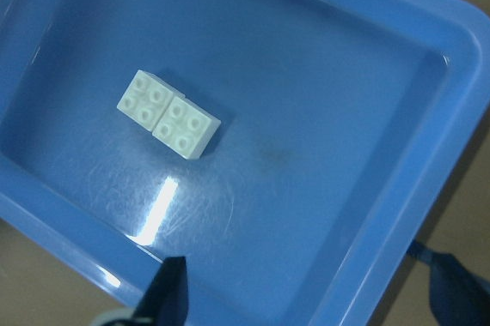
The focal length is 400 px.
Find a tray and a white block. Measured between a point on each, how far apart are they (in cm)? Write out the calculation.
Tray: pixel (348, 77), depth ~ 27.0 cm
White block: pixel (186, 128), depth ~ 27.1 cm
Gap across the image ~ 11.5 cm
Depth gap = 27.1 - 27.0 = 0.1 cm
Distance = sqrt(gap across the image**2 + depth gap**2) = sqrt(11.5**2 + 0.1**2) = 11.5 cm
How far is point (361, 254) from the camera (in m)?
0.247
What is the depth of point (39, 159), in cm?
31.7
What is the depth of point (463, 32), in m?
0.228
